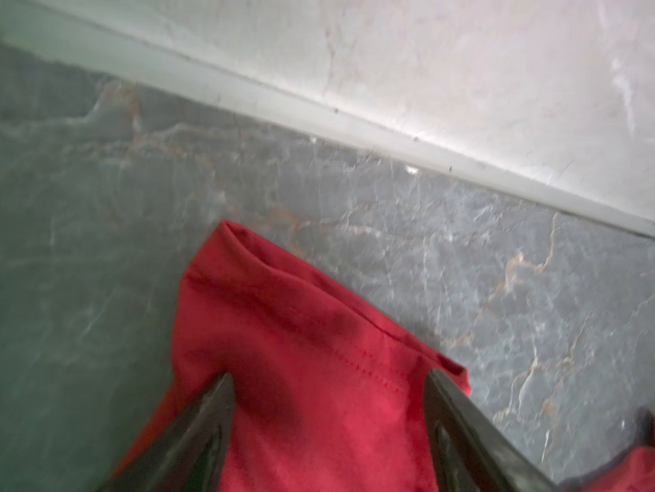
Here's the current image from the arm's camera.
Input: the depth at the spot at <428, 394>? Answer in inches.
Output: 3.6
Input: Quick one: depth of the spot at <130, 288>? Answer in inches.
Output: 3.6
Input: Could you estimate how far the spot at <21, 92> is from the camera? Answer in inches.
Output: 3.4
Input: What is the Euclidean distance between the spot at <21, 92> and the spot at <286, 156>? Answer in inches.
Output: 3.4
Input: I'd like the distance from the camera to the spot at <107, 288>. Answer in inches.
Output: 3.5
